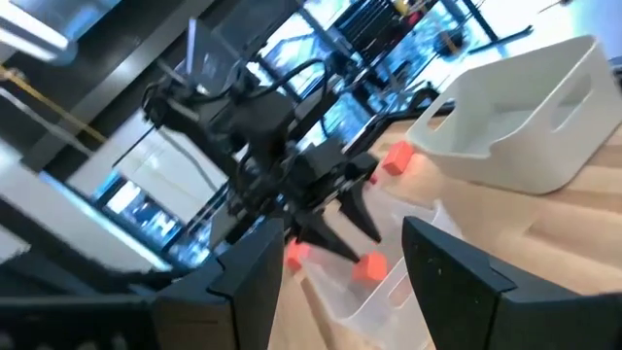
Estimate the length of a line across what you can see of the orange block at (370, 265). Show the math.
True size ~ 3.6 cm
Edge pixels: (370, 253), (370, 284)
Apparent size = 284 - 253 = 31 px
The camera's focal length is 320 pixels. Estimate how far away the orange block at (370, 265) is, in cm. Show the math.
Distance from the camera = focal length * true size / apparent size = 320 * 3.6 / 31 = 37.2 cm
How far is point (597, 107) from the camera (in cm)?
28.3
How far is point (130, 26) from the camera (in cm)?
292.1
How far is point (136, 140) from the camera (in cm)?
319.9
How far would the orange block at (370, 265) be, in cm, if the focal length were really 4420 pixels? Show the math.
Distance from the camera = focal length * true size / apparent size = 4420 * 3.6 / 31 = 513.3 cm
